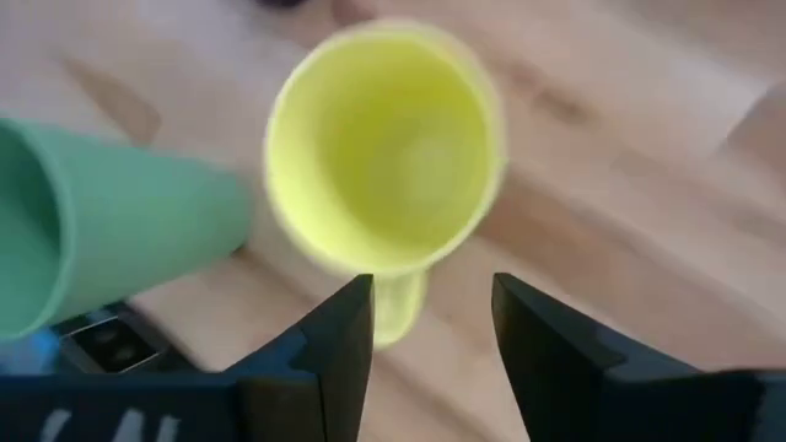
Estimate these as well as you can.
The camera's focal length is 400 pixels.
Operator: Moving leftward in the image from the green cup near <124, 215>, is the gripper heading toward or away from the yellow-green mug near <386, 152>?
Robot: Away from.
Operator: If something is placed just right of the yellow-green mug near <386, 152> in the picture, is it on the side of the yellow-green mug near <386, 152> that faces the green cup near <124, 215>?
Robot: No.
